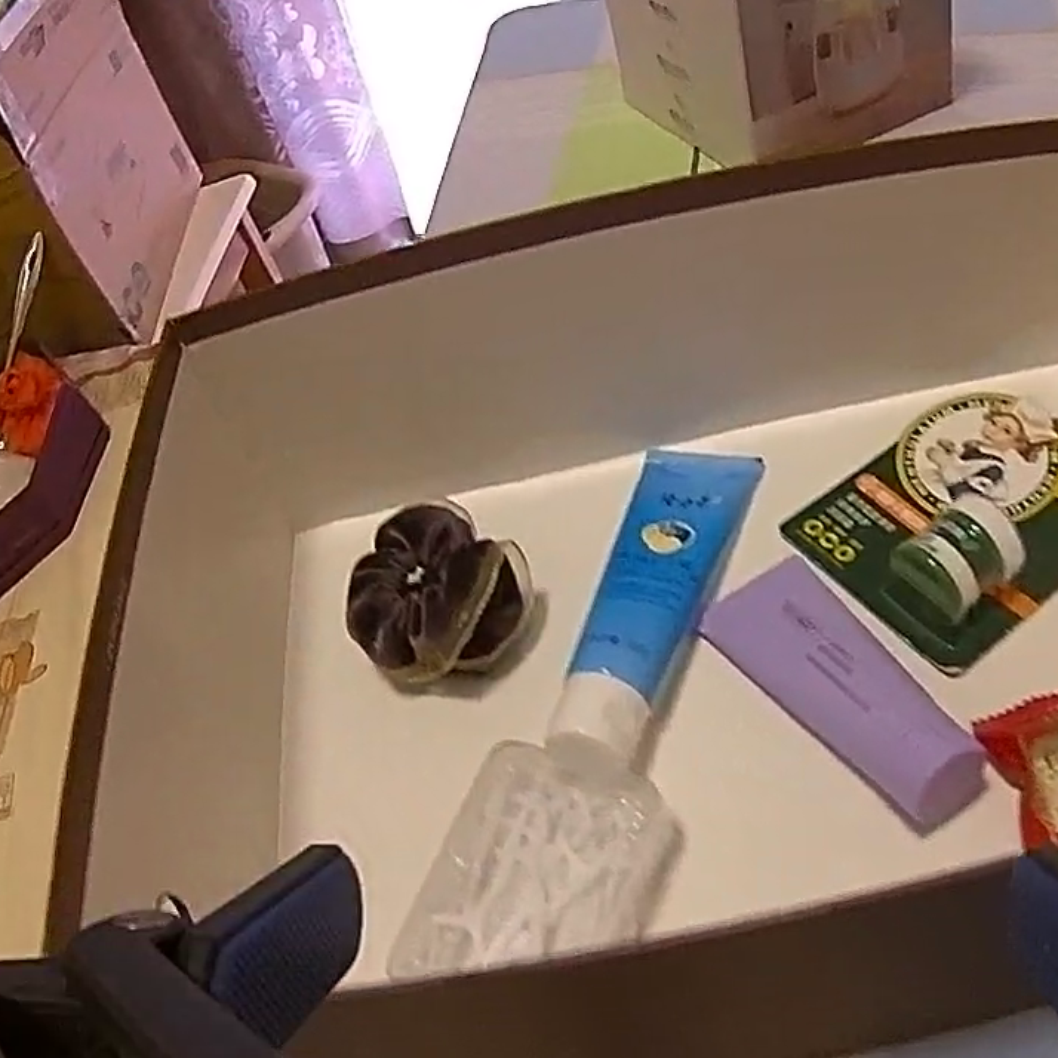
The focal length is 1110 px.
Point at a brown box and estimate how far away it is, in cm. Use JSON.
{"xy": [652, 1020], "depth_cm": 23.3}
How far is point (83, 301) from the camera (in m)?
1.023
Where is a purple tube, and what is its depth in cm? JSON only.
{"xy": [845, 679], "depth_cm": 33.8}
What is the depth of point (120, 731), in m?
0.267
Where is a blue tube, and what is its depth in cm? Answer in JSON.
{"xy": [660, 575], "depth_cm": 37.8}
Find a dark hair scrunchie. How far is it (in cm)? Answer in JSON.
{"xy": [430, 605], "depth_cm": 36.1}
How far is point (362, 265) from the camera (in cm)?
35.1
